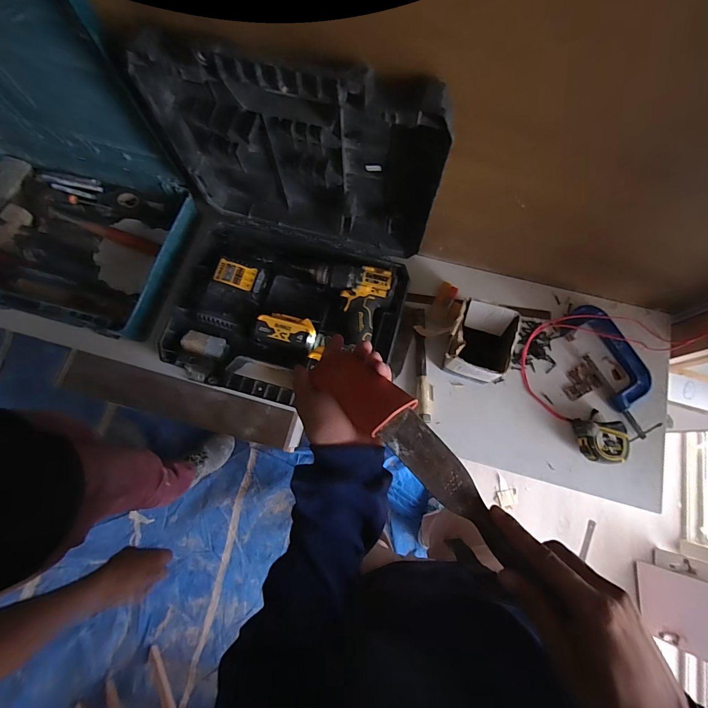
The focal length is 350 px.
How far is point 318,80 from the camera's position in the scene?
40.3cm

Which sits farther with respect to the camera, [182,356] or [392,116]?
[182,356]

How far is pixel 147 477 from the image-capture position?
892 mm

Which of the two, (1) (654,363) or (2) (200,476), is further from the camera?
(2) (200,476)

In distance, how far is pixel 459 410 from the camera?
0.697 metres

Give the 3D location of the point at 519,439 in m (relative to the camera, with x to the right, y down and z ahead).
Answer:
(0.325, 0.168, 0.683)

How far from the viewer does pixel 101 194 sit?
0.791m

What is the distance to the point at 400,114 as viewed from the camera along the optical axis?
41.6 centimetres

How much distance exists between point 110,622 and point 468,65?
1933 mm

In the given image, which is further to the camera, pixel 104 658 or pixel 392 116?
pixel 104 658

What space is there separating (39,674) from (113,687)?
257 mm

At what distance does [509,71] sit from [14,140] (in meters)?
0.989

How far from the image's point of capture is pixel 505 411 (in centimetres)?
70.0

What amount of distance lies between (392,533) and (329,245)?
1099 mm

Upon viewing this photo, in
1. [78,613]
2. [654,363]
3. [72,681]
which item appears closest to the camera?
[78,613]

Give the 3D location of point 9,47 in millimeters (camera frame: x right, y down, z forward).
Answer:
(-553, -493, 559)

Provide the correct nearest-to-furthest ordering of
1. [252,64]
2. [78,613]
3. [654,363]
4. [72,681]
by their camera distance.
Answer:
[252,64]
[78,613]
[654,363]
[72,681]

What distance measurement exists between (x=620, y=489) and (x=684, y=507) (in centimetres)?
116.9

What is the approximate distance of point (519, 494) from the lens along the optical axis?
4.583 ft

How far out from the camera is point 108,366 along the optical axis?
3.538ft

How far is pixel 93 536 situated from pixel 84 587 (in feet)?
3.292

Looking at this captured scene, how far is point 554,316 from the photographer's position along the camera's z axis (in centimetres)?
75.0

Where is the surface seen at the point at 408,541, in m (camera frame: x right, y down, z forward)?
(0.206, 0.713, 1.326)
